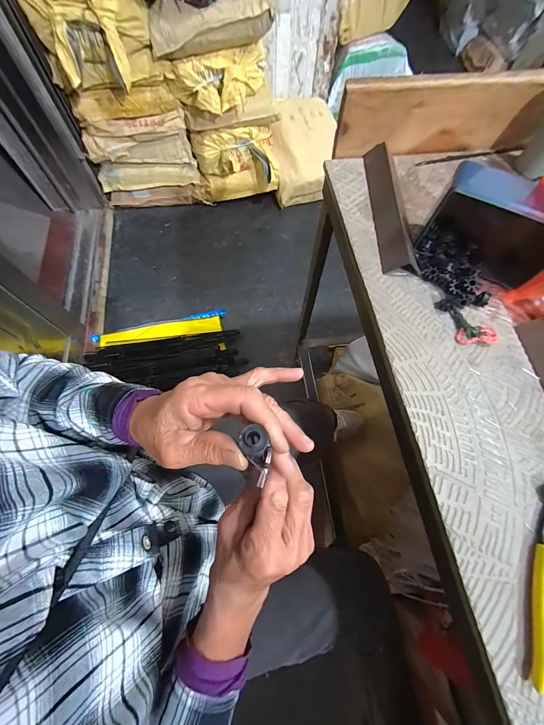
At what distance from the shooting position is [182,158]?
4.584ft

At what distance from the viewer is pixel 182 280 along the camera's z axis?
1.42 metres

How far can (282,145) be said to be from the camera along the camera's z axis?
1557 mm

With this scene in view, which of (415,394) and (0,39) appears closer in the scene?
(415,394)

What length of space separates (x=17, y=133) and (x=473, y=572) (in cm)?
208.9

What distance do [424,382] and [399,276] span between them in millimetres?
150

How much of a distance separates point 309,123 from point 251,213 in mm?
599

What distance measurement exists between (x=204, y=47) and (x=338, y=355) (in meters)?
1.30

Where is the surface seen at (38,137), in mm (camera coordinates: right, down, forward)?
(-1071, -1032, 1327)

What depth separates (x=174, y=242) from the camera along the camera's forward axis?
5.053ft

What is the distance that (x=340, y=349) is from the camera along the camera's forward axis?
124.4 cm

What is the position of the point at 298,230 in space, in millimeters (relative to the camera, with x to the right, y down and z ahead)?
(142, -715, 1562)

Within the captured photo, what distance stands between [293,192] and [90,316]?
1.22 metres

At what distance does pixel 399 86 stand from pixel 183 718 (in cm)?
72.3

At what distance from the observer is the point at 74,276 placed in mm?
1357

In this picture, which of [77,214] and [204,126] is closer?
[204,126]

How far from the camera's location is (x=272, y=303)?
52.87 inches

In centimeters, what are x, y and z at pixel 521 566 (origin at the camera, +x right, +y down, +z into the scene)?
(23.0, 18.8, 26.7)

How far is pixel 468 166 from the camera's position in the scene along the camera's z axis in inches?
13.58

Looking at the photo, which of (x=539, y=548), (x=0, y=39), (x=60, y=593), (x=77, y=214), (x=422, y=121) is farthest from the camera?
(x=77, y=214)

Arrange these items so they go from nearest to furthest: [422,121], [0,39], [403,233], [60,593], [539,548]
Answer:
[60,593], [539,548], [403,233], [422,121], [0,39]

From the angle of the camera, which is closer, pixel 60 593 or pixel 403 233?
pixel 60 593

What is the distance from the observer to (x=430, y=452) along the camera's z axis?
0.990ft
